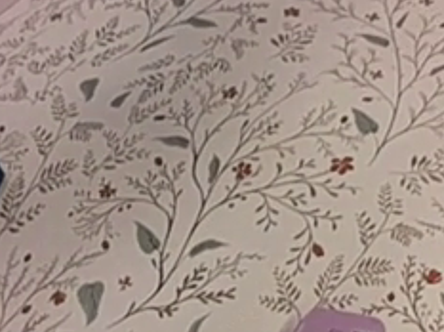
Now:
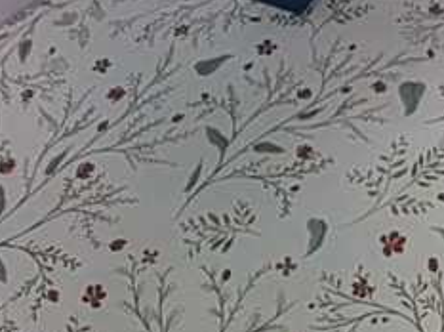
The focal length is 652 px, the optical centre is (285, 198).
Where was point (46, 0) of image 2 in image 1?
out of view
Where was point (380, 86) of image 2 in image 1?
[59, 297]
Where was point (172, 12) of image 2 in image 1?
out of view
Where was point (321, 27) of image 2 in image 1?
out of view
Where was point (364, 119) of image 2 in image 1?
out of view
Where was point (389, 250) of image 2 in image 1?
out of view
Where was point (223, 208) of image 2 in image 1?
out of view
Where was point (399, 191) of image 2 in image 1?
out of view
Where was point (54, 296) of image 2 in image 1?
out of view
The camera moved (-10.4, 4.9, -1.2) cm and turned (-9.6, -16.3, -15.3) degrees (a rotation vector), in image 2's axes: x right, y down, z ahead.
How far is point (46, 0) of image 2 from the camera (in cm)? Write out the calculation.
Match in image 1: out of view, so can't triangulate
Depth ≈ 59.8 cm
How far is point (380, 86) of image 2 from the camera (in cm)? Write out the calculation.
Match in image 1: (59, 297)
Lens distortion: too large to triangulate
Depth ≈ 47.4 cm
